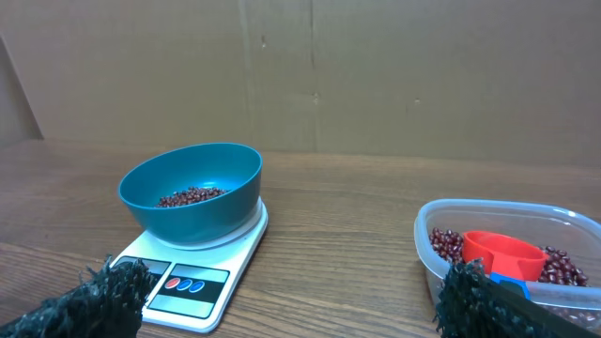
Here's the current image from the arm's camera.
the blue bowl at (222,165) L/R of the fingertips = Left.
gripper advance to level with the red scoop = 12 cm.
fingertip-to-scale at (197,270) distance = 27 cm.
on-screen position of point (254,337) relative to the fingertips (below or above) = Below.
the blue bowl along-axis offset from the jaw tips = 33 cm.
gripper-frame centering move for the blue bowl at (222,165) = 11 cm left, 11 cm down.
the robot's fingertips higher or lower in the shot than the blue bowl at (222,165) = Lower.
